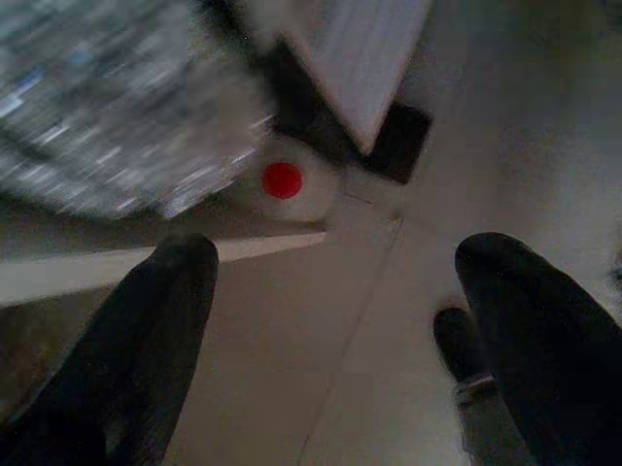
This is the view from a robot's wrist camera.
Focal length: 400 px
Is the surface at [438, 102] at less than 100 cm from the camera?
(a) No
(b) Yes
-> (b)
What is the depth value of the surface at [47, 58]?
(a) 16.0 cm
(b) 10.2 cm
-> (b)
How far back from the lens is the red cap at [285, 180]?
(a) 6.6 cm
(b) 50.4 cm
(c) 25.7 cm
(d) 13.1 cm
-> (b)
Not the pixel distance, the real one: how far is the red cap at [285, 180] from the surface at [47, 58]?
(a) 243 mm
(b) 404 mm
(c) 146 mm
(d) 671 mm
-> (b)
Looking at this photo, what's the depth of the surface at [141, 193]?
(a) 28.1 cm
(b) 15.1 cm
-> (b)
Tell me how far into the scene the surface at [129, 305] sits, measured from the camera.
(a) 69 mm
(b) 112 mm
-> (a)
